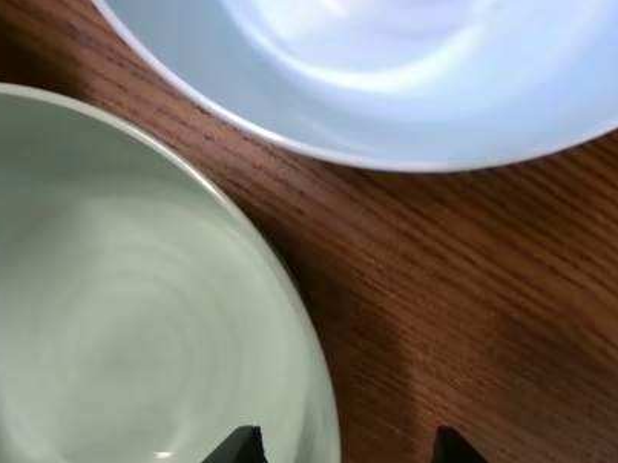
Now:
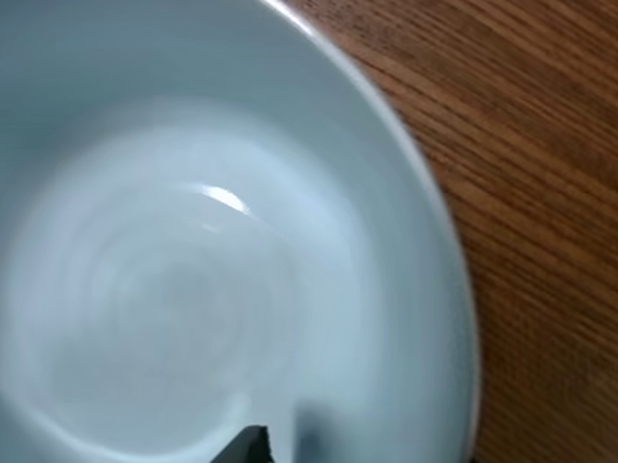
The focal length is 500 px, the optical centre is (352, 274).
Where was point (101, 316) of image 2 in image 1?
out of view
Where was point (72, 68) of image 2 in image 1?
out of view
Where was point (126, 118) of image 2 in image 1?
out of view
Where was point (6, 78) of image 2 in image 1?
out of view
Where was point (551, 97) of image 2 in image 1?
out of view
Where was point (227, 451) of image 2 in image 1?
on the gripper
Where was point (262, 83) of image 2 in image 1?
out of view
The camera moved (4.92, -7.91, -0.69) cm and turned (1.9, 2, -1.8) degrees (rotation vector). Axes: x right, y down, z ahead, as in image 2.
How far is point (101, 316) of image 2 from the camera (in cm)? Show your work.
Same point in image 1: out of view, so can't triangulate
Depth by eye ≈ 11.1 cm
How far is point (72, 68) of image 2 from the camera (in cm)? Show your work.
Same point in image 1: out of view, so can't triangulate
Depth by eye ≈ 10.0 cm
